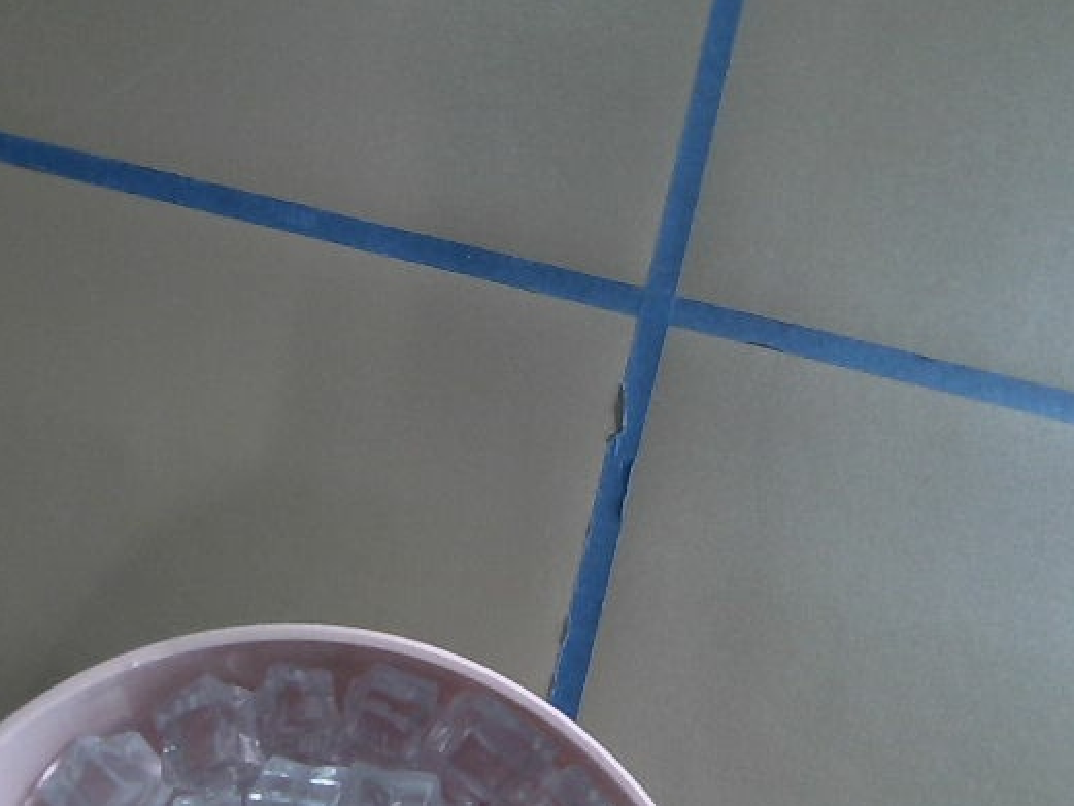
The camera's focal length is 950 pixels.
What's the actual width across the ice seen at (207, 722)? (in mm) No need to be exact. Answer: about 24 millimetres
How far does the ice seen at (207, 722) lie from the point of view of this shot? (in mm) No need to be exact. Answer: about 254 millimetres
